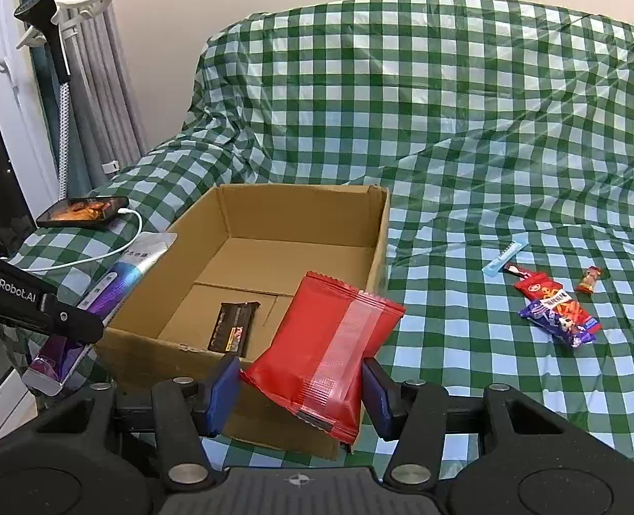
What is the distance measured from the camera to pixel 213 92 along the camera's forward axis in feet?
2.645

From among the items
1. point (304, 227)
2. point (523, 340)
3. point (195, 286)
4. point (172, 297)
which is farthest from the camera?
point (304, 227)

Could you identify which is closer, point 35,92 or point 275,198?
point 275,198

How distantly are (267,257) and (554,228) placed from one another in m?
0.522

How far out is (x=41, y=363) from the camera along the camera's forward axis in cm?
18.2

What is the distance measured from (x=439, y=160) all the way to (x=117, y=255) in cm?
58.6

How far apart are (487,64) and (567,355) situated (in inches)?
22.32

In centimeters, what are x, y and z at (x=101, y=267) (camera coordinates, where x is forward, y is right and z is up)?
(44.1, -28.3, -1.1)

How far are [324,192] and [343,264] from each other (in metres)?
0.108

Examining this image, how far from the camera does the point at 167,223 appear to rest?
0.567 metres

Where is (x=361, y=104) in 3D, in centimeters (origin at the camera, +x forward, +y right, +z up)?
(73.6, 9.4, 31.8)

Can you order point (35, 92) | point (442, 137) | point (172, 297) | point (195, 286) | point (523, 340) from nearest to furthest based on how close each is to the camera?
1. point (523, 340)
2. point (172, 297)
3. point (195, 286)
4. point (442, 137)
5. point (35, 92)

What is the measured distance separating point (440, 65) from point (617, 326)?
57.4 centimetres

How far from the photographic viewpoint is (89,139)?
85.1 centimetres

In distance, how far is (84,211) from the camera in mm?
485

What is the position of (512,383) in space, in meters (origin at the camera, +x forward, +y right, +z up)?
(0.367, 0.222, -0.139)

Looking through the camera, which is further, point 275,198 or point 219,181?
point 219,181

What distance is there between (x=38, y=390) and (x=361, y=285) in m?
0.405

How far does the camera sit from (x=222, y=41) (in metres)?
0.765

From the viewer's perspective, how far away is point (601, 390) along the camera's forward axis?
32.4 cm

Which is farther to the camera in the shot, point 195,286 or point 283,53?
point 283,53

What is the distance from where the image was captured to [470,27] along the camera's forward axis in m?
0.621

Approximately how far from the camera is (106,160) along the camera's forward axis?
901mm
